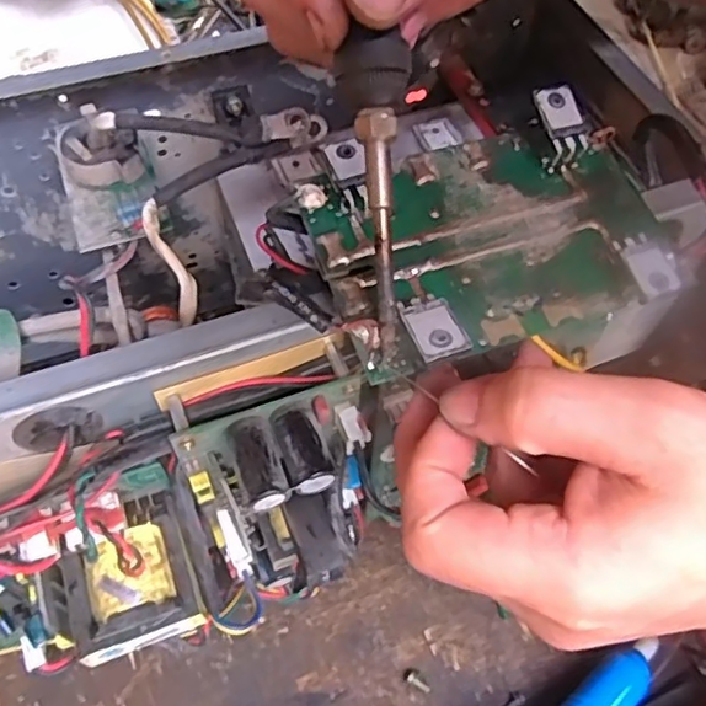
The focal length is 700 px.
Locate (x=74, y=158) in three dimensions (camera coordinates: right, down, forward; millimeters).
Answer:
(-128, -90, 320)

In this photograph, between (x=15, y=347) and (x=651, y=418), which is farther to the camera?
(x=15, y=347)

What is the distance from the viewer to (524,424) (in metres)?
0.190

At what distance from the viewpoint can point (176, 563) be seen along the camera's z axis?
265mm

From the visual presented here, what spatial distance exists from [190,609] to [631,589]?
157 millimetres

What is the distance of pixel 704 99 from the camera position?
6.043ft

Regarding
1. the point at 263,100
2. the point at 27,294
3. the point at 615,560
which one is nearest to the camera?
the point at 615,560

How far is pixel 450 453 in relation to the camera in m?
0.208

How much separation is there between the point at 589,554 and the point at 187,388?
0.501ft

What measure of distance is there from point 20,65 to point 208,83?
28.7cm

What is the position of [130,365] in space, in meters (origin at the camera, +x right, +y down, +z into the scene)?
(-0.079, 0.005, 0.248)

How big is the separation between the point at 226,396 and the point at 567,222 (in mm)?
143

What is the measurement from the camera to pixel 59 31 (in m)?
0.559

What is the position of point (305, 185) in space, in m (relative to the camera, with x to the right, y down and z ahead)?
(-0.017, -0.060, 0.249)

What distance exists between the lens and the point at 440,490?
200 mm

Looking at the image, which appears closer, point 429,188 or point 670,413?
point 670,413

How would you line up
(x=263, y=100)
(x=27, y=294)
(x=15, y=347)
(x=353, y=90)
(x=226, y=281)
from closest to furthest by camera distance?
(x=353, y=90) < (x=15, y=347) < (x=263, y=100) < (x=27, y=294) < (x=226, y=281)

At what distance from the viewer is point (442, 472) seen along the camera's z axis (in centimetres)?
20.3

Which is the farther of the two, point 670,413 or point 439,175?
point 439,175

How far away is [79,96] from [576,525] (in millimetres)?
311

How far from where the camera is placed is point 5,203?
1.258ft

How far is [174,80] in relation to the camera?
362 millimetres

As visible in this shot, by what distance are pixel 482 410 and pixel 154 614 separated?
0.143 meters
